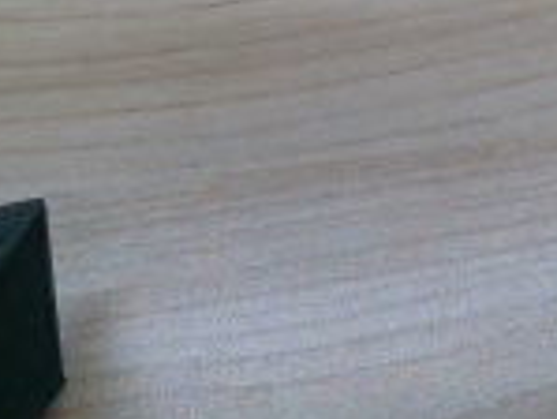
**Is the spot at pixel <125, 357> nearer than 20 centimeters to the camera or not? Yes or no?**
Yes

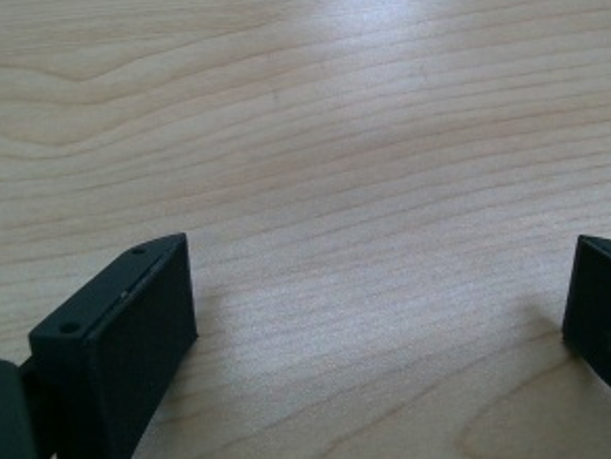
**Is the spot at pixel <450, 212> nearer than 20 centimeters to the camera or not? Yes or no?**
Yes

